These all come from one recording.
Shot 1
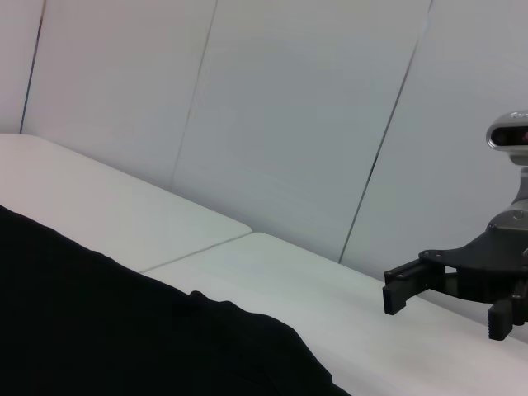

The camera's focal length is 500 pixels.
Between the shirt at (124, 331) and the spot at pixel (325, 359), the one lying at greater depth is the spot at pixel (325, 359).
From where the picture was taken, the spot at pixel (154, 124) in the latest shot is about 102.7 centimeters away.
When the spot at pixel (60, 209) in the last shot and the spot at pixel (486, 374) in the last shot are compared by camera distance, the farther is the spot at pixel (60, 209) in the last shot.
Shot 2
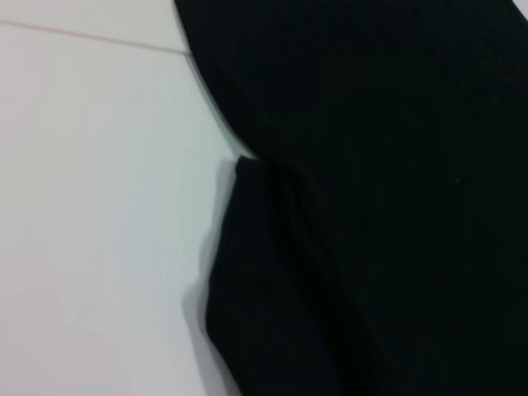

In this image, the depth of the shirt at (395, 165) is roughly 36.8 centimeters.
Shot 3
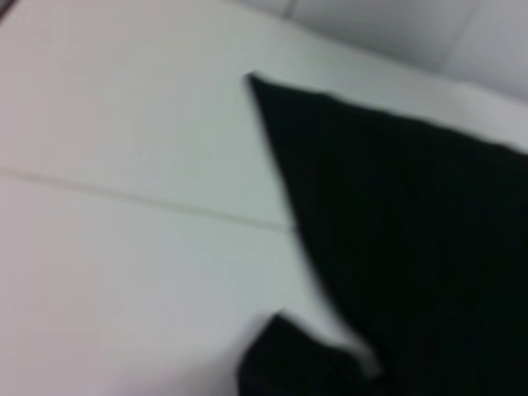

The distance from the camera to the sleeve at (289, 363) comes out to 31.5 centimeters.
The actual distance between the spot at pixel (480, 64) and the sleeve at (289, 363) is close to 88.2 centimeters.
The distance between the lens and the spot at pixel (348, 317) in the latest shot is 36.8 centimeters.
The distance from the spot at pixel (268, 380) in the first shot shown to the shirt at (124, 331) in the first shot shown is 14.1 centimeters.
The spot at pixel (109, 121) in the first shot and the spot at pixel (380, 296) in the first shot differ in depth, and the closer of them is the spot at pixel (380, 296) in the first shot.
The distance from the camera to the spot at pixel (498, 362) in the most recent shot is 39.5 centimeters.
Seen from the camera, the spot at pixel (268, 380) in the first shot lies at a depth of 45.5 centimeters.
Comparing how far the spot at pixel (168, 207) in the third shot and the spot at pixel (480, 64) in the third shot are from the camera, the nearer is the spot at pixel (168, 207) in the third shot.
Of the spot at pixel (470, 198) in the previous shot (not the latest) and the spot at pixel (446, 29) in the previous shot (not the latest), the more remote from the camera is the spot at pixel (446, 29) in the previous shot (not the latest).
